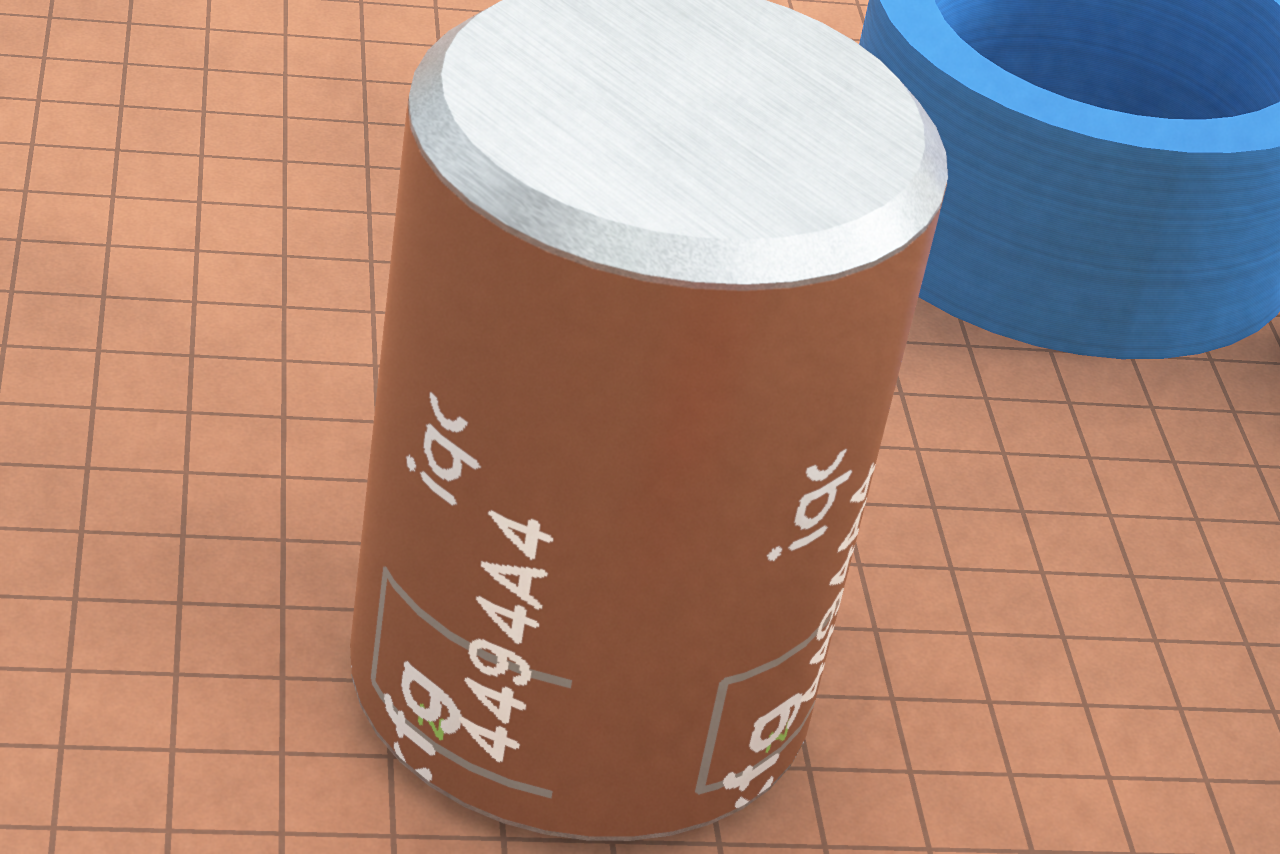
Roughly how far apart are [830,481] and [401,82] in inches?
8.87

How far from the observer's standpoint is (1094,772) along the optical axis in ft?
1.414

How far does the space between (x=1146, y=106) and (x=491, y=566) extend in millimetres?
264

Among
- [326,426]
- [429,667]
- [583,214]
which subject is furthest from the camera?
[326,426]

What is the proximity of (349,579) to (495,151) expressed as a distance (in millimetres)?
117

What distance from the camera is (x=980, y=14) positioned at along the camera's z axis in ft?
1.866

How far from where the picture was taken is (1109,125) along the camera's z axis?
49.8 centimetres

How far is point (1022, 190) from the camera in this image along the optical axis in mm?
505

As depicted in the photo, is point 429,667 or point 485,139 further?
point 429,667

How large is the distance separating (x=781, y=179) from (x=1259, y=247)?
19.6 centimetres

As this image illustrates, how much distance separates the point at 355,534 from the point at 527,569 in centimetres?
8.8

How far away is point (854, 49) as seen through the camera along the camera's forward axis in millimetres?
380

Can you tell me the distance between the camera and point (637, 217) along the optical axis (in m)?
0.338

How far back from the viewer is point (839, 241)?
343mm

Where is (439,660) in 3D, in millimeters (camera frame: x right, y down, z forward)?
(-29, 34, 387)

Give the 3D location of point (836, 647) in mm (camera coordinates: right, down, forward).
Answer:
(33, 37, 446)

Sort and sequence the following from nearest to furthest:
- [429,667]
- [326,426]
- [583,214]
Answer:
[583,214] < [429,667] < [326,426]

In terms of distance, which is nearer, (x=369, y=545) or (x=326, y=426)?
(x=369, y=545)

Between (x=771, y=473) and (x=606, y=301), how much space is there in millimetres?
38

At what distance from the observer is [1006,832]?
418 mm

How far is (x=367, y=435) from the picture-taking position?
47.2cm

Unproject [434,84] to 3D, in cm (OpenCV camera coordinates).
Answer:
(-2.7, -4.6, 35.8)
